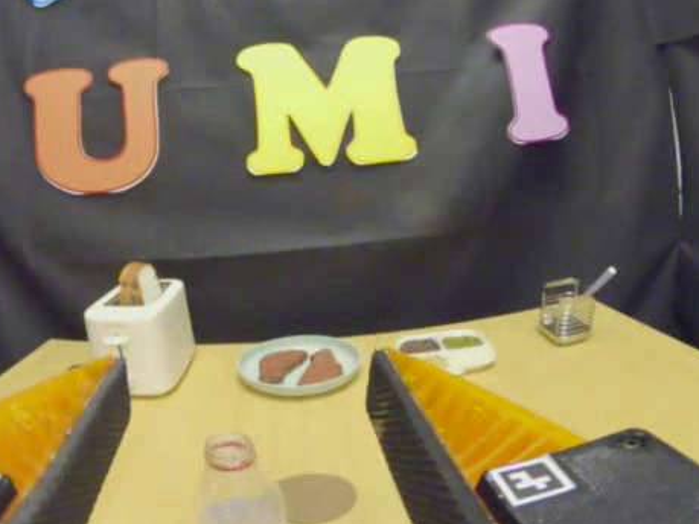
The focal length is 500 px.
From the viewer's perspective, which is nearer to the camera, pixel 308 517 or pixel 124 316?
pixel 308 517

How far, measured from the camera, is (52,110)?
84.0cm

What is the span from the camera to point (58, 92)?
0.836 meters

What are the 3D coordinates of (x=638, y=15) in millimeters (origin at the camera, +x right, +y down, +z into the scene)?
(813, -659, 999)

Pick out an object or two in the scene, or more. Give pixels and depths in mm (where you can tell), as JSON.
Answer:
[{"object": "wooden table", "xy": [672, 390]}, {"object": "bottle", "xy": [244, 517]}, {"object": "white toaster", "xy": [143, 334], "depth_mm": 660}, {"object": "round brown coaster", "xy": [319, 497], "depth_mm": 477}, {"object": "clear cup", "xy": [562, 311]}, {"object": "small tray", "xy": [448, 349], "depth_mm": 816}]

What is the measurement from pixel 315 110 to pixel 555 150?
0.543 m

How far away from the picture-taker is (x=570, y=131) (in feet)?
3.375

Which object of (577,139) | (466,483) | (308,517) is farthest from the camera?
(577,139)

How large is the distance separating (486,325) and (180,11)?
940 millimetres

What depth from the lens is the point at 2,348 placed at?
3.032 feet

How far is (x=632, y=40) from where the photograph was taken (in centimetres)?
101.2

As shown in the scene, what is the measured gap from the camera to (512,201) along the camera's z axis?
102.8 centimetres

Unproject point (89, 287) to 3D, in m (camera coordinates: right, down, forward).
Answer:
(-0.516, 0.075, 0.912)

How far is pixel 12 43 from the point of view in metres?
0.800

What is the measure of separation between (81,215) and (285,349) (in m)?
0.505

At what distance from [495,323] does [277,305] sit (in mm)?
422

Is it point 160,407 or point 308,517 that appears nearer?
point 308,517

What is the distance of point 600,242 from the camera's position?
3.565 ft
